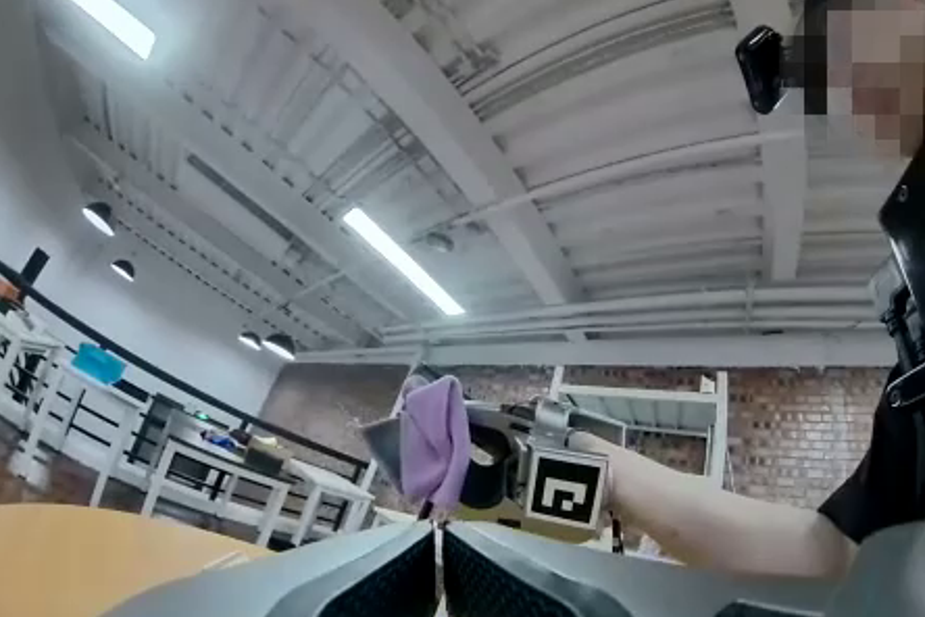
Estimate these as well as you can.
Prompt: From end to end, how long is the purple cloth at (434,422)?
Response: About 10.8 centimetres, I think.

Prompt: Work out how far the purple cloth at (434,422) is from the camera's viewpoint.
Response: About 27.0 centimetres from the camera.

